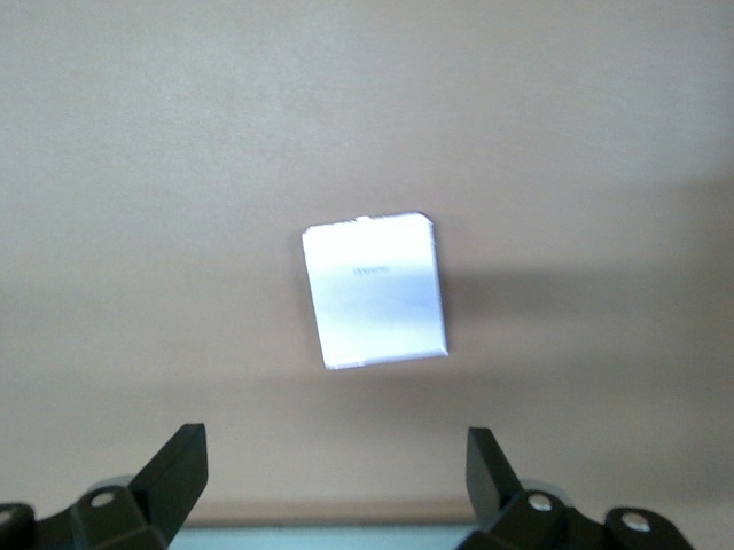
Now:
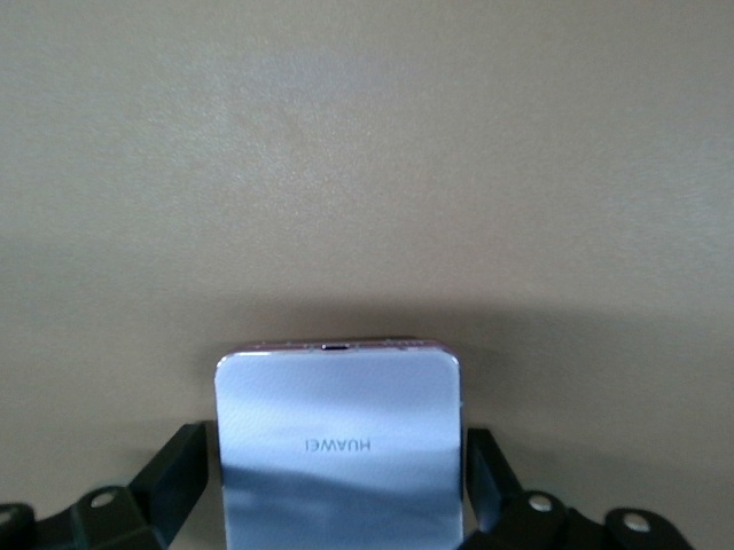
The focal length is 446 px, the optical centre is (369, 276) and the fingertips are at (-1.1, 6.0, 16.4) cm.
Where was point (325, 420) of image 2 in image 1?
[362, 258]
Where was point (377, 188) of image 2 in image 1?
[370, 132]
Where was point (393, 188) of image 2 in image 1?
[380, 130]
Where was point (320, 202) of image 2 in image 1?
[340, 145]
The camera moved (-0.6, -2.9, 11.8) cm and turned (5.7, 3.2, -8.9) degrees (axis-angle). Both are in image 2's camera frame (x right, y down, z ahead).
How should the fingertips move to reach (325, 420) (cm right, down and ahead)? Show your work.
Match in image 1: (362, 258)
Lens distortion: small
Without the rotation = (362, 258) rotated by (-5.7, -3.2, 8.9) degrees = (337, 299)
Shift in y = 299 - 420 = -121 px
Pixels from centre = 299 - 276 = 23 px
Depth = (focal length * move down - pixels from centre * move ahead) / shift = (446 * (-2.9) - 23 * 11.8) / (-121) = (-1293.4 - 271.4) / (-121) = -1564.8 / (-121) = 12.9 cm
Right of the camera = (x - centre x) * depth / focal length = (325 - 369) * 12.9 / 446 = -1.3 cm
Down from the camera = (y - centre y) * depth / focal length = (420 - 276) * 12.9 / 446 = 4.2 cm
Offset = (right, down, depth) - fingertips = (-1.3, 4.2, 12.9) - (-1.1, 6.0, 16.4) = (-0.2, -1.8, -3.5) cm
Between the fingers? no
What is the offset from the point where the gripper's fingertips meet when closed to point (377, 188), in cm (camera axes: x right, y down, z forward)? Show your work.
Match in image 1: (370, 132)
Lens distortion: small, but there's too little parallax to triangulate reliably
Depth by eye: about 14.4 cm
Right of the camera = (x - centre x) * depth / focal length = (377 - 369) * 14.4 / 446 = 0.3 cm
Down from the camera = (y - centre y) * depth / focal length = (188 - 276) * 14.4 / 446 = -2.8 cm
Offset = (right, down, depth) - fingertips = (0.3, -2.8, 14.4) - (-1.1, 6.0, 16.4) = (1.4, -8.8, -2.0) cm
Between the fingers? no
